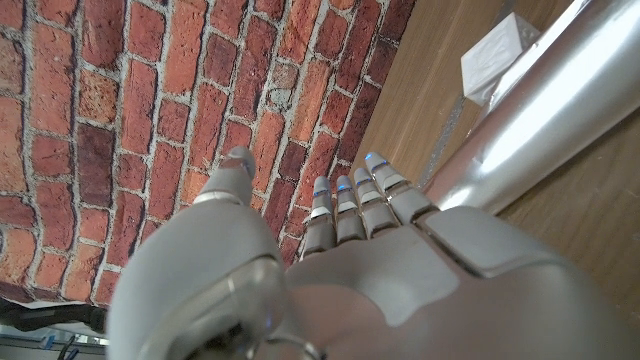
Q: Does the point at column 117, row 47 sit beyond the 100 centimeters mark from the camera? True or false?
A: false
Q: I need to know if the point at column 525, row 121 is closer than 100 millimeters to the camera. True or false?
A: false
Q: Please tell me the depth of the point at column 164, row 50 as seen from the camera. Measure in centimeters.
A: It's roughly 45.2 centimeters from the lens.
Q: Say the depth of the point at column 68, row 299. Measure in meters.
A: Roughly 0.574 meters from the viewpoint.
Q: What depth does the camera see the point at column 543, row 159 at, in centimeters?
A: Its depth is about 17.3 centimeters.
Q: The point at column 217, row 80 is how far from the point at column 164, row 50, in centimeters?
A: About 10.6 centimeters, straight-line.
